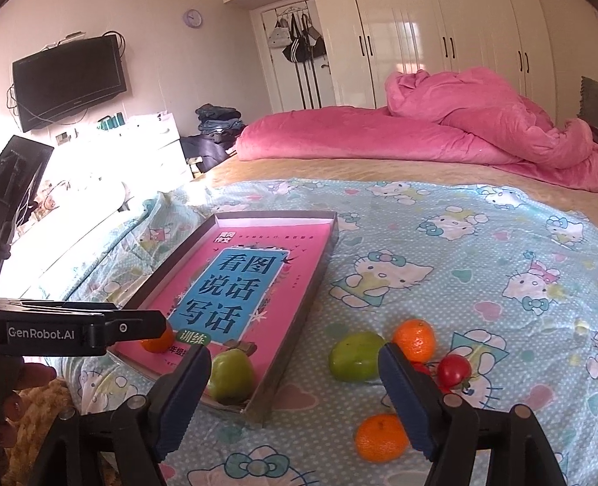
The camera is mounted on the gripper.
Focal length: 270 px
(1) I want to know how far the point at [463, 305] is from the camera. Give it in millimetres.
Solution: 247 millimetres
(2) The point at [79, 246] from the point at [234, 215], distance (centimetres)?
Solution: 99.9 centimetres
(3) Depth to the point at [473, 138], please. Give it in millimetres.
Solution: 603 millimetres
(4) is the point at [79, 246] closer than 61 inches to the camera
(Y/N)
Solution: Y
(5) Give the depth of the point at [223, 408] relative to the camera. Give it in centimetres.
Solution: 16.2 centimetres
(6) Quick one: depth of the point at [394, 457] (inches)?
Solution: 5.2 inches
